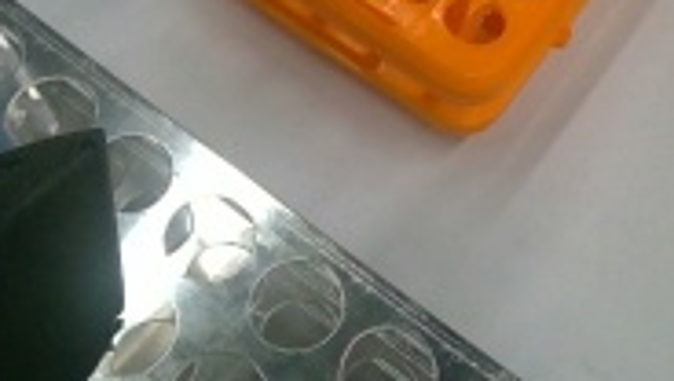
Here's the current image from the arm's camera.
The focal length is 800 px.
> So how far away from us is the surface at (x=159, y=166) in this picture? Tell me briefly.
It's about 0.179m away.
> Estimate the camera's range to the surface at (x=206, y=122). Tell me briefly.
I'd estimate 0.265m.
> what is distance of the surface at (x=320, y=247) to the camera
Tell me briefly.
About 0.173m.
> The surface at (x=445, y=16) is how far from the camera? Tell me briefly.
I'd estimate 0.226m.
